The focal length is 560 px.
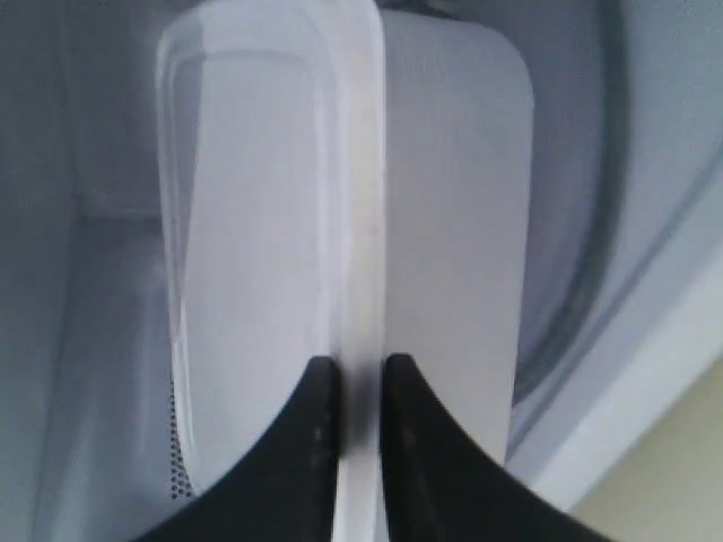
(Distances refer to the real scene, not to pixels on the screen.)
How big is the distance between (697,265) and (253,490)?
128 millimetres

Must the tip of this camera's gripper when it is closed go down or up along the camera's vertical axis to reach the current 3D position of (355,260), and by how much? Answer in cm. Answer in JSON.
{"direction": "up", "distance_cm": 2.9}

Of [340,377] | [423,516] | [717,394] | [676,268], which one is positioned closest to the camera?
[423,516]

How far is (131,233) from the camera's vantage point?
35.0 centimetres

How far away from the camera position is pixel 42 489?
27.8cm

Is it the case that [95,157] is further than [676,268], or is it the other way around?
[95,157]

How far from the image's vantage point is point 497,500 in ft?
0.221

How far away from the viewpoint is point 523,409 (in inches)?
8.03

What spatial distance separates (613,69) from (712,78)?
0.033 metres

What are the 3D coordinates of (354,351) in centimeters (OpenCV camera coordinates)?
(-0.1, 2.2, 11.5)

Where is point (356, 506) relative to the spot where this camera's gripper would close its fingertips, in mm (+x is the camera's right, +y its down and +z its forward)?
(0, 24, 1)

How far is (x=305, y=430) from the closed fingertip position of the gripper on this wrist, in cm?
3.5

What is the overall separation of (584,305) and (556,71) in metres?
0.075

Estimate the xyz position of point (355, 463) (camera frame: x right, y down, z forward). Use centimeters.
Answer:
(-0.1, 4.6, 11.8)

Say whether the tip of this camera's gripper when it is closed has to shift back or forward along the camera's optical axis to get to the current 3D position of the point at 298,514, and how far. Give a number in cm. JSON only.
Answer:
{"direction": "back", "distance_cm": 5.6}

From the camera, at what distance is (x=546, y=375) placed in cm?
19.3

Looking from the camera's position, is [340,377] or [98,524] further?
[98,524]

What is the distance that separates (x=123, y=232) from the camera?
0.349m

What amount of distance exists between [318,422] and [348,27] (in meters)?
0.075

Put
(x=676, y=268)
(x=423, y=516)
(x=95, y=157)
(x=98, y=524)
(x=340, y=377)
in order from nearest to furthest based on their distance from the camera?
(x=423, y=516), (x=340, y=377), (x=676, y=268), (x=98, y=524), (x=95, y=157)

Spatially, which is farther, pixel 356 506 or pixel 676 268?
pixel 676 268

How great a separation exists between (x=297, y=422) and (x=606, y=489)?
181 mm

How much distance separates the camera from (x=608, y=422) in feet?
0.623

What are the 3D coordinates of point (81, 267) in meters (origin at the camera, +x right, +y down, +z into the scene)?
(-0.163, 0.012, 0.330)

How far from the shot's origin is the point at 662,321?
158mm

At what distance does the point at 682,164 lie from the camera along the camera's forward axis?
14.3 centimetres

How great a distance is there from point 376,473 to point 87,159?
0.937 ft
